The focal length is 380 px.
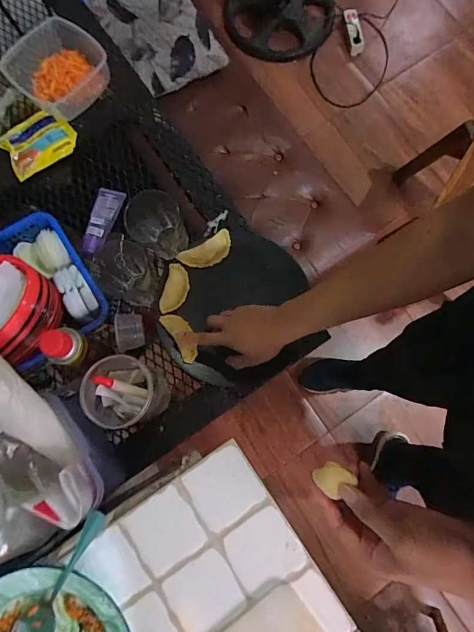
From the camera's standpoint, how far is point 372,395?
1331 mm

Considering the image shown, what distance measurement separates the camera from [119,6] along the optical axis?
1.01 metres

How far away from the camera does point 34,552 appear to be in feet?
1.54

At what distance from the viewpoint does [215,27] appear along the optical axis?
1487mm

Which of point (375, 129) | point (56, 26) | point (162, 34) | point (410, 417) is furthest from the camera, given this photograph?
point (375, 129)

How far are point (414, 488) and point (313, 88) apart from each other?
4.860 ft

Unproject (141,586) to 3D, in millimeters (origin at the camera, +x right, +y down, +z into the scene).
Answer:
(-110, 311, 447)

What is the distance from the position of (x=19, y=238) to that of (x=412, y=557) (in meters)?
0.70

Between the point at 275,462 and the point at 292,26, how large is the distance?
5.515ft

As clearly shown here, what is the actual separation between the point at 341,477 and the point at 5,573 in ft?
1.31

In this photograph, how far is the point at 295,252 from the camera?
1032 mm

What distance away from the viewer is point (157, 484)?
1.596 ft

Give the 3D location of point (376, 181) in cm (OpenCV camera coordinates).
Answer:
(51.4, -49.7, 140.8)

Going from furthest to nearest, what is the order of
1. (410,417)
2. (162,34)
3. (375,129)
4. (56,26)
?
(375,129) → (410,417) → (162,34) → (56,26)

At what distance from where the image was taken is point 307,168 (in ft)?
3.54

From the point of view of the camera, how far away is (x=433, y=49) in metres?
1.56

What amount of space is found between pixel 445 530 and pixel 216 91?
1138 mm

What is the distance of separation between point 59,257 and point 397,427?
117.1cm

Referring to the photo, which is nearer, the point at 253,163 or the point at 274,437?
the point at 253,163

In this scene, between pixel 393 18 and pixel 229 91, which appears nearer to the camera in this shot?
pixel 229 91

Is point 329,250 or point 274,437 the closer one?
point 329,250

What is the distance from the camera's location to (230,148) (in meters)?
1.07

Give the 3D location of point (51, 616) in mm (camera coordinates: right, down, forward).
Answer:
(-214, 345, 448)
